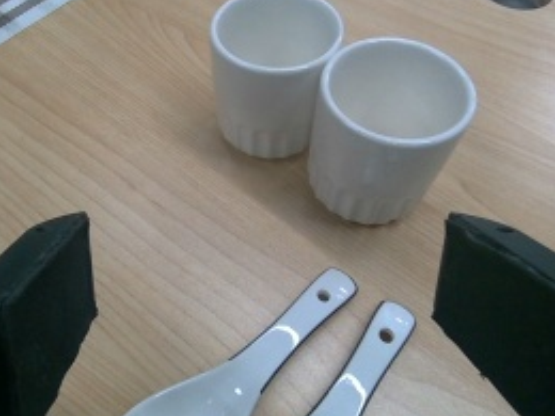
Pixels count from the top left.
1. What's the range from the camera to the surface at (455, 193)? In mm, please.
Estimated at 258mm.
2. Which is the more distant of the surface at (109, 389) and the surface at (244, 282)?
It's the surface at (244, 282).
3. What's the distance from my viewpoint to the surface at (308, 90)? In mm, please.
Its depth is about 215mm.
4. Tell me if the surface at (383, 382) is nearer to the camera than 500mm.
Yes.
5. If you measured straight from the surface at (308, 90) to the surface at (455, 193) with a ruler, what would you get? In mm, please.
About 101mm.
